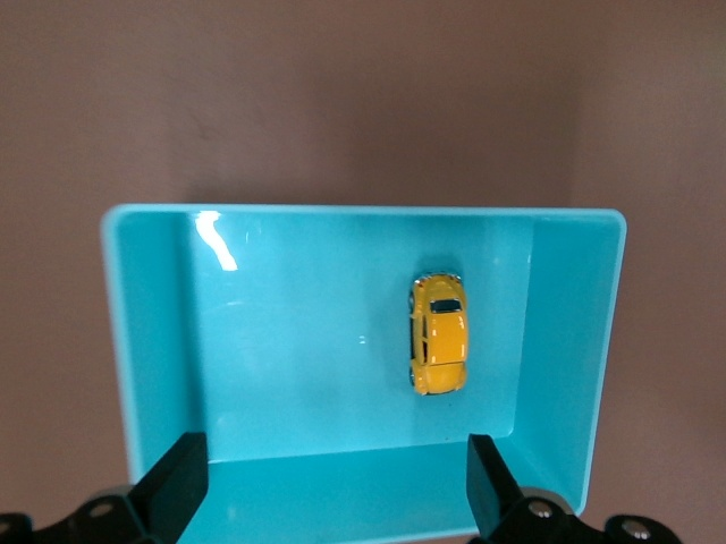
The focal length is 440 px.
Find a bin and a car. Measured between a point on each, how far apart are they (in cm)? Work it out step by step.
Bin: pixel (567, 341), depth ≈ 34.1 cm
Car: pixel (439, 348), depth ≈ 33.7 cm
Gap in the image plane ≈ 10.1 cm
Depth gap = 34.1 - 33.7 = 0.4 cm
Distance = √(gap in the image plane² + depth gap²) = √(10.1² + 0.4²) = 10.1 cm
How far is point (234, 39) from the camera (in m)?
0.314
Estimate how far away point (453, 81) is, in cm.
34.4
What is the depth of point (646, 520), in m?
0.097
